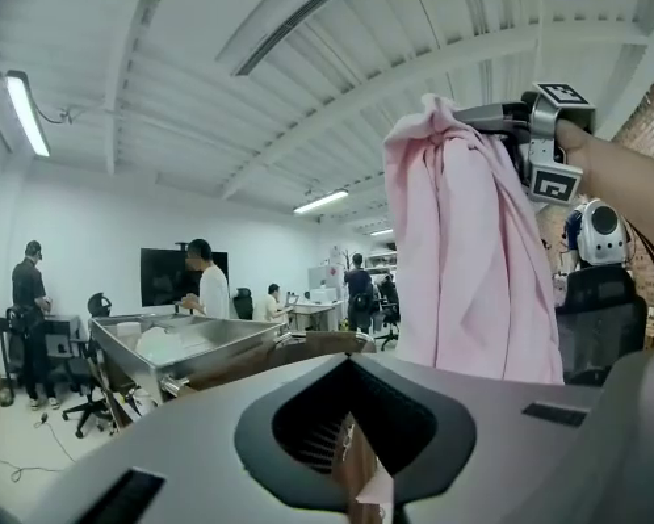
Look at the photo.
Distance of the cart located at (314, 344) from the lens? I need it in m.
=> 0.62
Note to self: check how much farther pixel (319, 225) is from the camera than pixel (223, 92). I need it in m.
=> 3.28
What's the distance to pixel (267, 126) from the camera position? I need it in m.
=> 1.95
Which object has the greater depth, pixel (323, 351) or pixel (338, 67)?
=> pixel (338, 67)
Pixel (294, 296) or pixel (213, 202): which one is farther away from the camera?
=> pixel (294, 296)
Compute the norm of the vector from pixel (223, 92) to the cart located at (314, 344). I need it in m.
=> 2.19
